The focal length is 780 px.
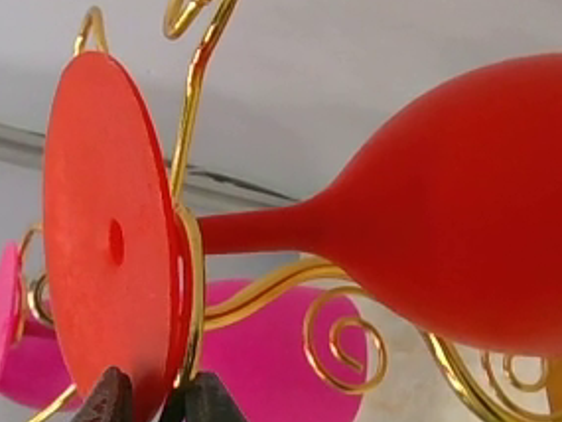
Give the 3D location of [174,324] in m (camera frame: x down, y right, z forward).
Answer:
(0.019, -0.018, 0.129)

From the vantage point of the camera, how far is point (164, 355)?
0.424ft

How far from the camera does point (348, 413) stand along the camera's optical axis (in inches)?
14.33

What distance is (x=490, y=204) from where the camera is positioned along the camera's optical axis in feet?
0.55

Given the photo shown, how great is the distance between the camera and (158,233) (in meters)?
0.13

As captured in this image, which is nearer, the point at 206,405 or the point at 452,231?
the point at 206,405

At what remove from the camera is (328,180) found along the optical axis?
2.544 feet

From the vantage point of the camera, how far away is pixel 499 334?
0.562 feet

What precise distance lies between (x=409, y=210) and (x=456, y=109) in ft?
0.09

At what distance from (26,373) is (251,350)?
0.325 ft

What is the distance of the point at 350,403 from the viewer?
36.4cm

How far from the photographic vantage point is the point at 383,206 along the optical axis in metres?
0.17

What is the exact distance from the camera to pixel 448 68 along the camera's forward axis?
46.2cm

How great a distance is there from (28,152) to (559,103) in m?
0.66

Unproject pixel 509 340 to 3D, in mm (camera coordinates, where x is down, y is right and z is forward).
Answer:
(28, 49, 173)

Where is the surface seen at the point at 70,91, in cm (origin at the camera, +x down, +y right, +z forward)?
(-2.6, -4.7, 17.0)

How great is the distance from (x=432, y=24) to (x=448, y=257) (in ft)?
0.88

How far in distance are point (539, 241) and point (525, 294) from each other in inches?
0.45

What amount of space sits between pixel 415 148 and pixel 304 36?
0.952ft
